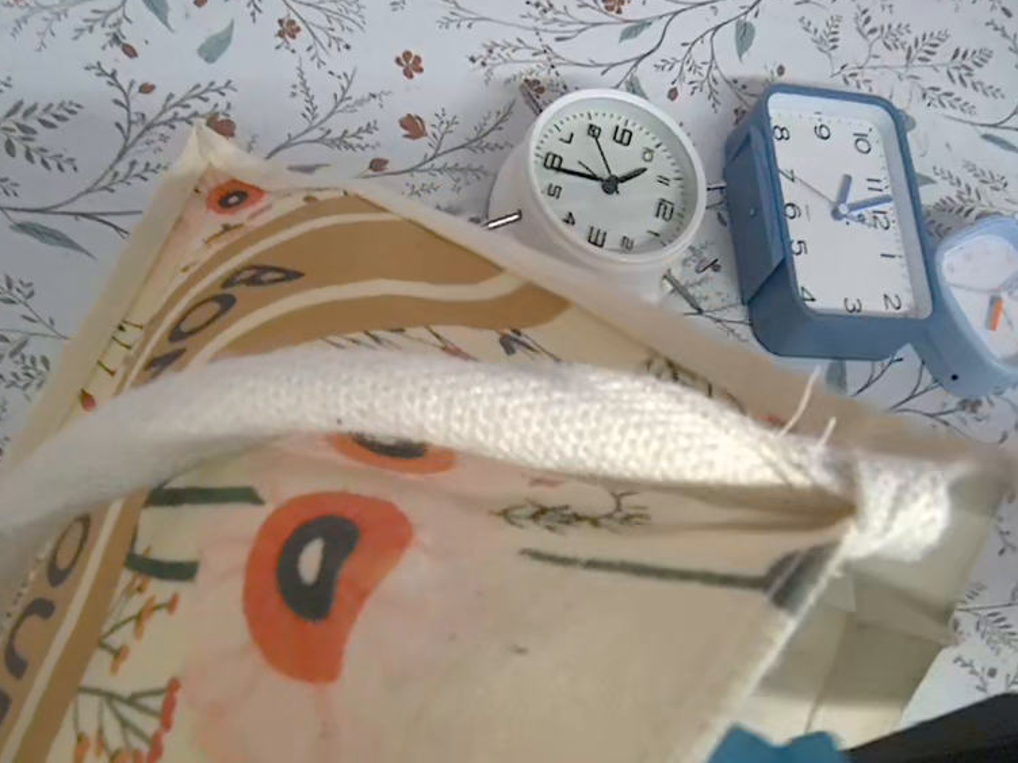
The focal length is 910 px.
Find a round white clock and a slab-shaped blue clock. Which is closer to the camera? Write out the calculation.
Round white clock: at (603, 179), depth ≈ 46.6 cm
Slab-shaped blue clock: at (819, 163), depth ≈ 52.2 cm
Comparison: 46.6 < 52.2
Closer to the camera: round white clock
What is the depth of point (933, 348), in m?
0.529
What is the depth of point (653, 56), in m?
0.551
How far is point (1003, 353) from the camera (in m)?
0.539
